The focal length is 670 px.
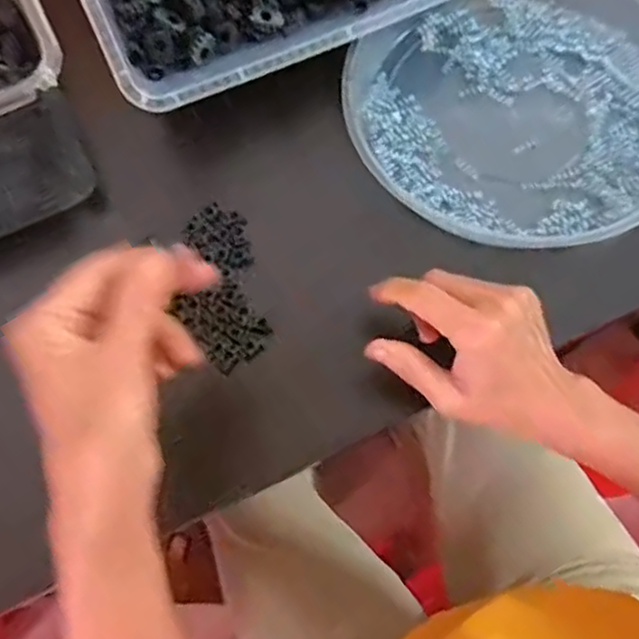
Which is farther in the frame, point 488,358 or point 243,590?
point 243,590

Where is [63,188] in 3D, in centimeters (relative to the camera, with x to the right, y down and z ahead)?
(-17.2, -8.8, 44.9)

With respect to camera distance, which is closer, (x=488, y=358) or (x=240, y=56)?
(x=488, y=358)

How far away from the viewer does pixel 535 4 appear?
49.9cm

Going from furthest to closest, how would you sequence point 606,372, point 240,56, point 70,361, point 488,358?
point 606,372, point 240,56, point 488,358, point 70,361

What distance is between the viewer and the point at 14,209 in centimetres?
43.8

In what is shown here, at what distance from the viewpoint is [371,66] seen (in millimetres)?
487

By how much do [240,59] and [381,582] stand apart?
17.80 inches

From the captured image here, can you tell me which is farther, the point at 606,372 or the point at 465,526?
the point at 606,372

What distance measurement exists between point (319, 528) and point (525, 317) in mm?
337

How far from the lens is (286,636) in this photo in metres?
0.554

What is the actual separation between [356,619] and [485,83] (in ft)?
1.431

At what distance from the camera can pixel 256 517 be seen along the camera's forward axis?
603mm

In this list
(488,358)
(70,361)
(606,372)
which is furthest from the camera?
(606,372)

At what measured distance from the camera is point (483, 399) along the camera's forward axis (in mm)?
369

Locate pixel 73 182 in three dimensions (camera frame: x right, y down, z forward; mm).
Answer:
(-167, -93, 452)

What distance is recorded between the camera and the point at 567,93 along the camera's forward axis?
47.6cm

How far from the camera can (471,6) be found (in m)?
0.501

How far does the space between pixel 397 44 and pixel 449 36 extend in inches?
1.61

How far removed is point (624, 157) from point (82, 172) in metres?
0.372

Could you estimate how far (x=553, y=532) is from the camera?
1.911ft

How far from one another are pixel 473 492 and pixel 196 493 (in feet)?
0.817

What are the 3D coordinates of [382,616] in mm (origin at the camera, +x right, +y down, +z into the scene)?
(53, 251, 568)
